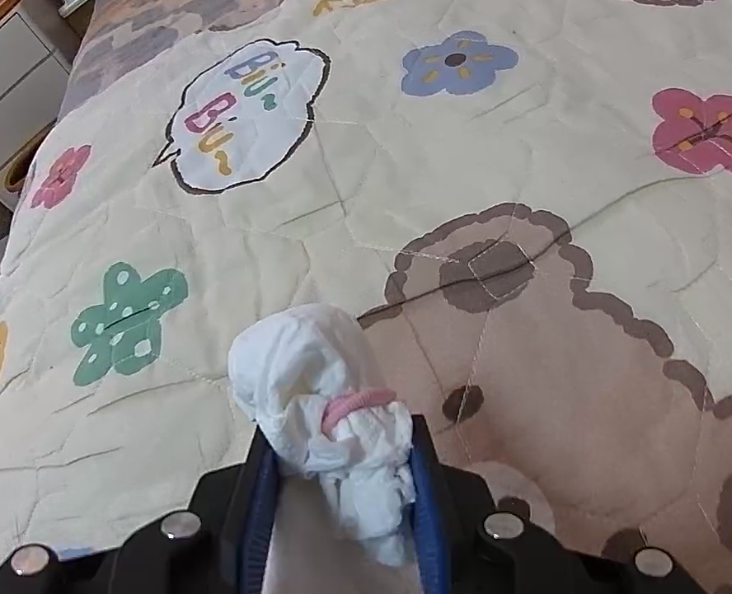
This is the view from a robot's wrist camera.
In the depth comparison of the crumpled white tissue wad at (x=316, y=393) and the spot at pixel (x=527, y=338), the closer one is the crumpled white tissue wad at (x=316, y=393).
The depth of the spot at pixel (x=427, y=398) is 205 millimetres.
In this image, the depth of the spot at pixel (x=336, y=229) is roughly 275 millimetres.
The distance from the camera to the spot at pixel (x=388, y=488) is 102 millimetres.
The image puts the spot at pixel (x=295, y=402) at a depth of 108 millimetres.
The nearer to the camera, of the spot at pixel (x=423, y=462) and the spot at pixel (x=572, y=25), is the spot at pixel (x=423, y=462).
